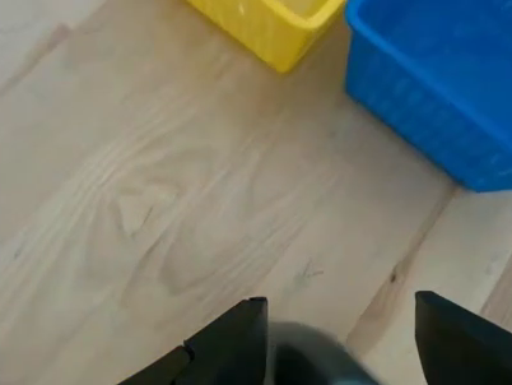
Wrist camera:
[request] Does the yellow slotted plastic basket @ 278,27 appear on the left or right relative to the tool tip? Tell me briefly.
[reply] Hmm, left.
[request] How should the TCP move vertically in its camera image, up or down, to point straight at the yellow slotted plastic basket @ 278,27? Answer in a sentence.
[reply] It has to go up to point at the yellow slotted plastic basket @ 278,27.
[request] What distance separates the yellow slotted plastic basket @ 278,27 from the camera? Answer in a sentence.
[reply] The yellow slotted plastic basket @ 278,27 sits about 163 mm away.
